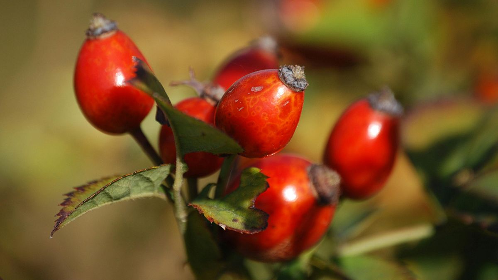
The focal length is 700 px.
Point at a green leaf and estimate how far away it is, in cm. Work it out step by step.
Pixel: (112, 193)
Edges: (56, 215), (169, 173)
Size in the image = √((169 - 56)² + (215 - 173)²) = 121 px
Real size ≈ 1.7 cm
Depth = focal length × real size / size in the image = 700 × 1.7 / 121 = 9.8 cm
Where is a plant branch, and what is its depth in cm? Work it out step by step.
Pixel: (386, 239)
Edges: (338, 252), (433, 228)
Size in the image = √((433 - 338)² + (252 - 228)²) = 98 px
Real size ≈ 1.9 cm
Depth = focal length × real size / size in the image = 700 × 1.9 / 98 = 13.6 cm
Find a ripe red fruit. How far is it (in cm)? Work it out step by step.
Pixel: (109, 79)
Edges: (97, 13), (119, 133)
Size in the image = √((119 - 97)² + (133 - 13)²) = 122 px
Real size ≈ 1.9 cm
Depth = focal length × real size / size in the image = 700 × 1.9 / 122 = 10.9 cm
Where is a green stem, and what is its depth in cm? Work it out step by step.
Pixel: (179, 197)
Edges: (177, 157), (181, 234)
Size in the image = √((181 - 177)² + (234 - 157)²) = 77 px
Real size ≈ 1.2 cm
Depth = focal length × real size / size in the image = 700 × 1.2 / 77 = 10.9 cm
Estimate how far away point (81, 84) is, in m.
0.113
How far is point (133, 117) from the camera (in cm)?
11.3
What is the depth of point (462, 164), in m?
0.160
